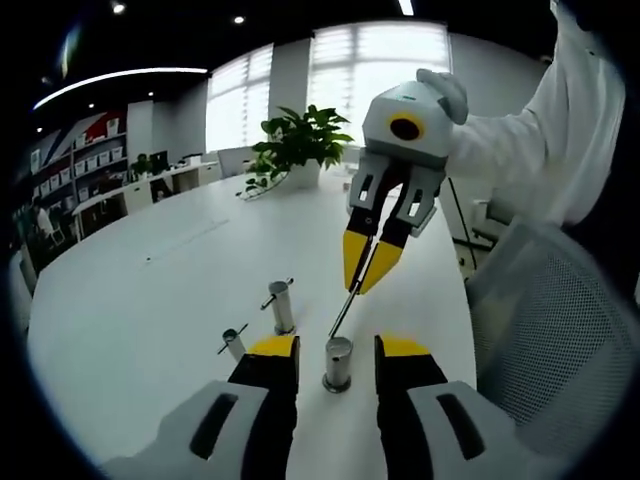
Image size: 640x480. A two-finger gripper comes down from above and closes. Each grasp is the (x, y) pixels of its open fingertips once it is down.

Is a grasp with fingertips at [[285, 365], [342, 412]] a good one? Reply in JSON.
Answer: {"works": false, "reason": "misses"}

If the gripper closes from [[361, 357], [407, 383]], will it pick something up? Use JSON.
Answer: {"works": false, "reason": "finger_hits_object"}

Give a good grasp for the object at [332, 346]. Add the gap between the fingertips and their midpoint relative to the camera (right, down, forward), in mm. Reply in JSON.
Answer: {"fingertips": [[310, 351], [366, 381]], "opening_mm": 55, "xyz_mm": [2, 101, 154]}

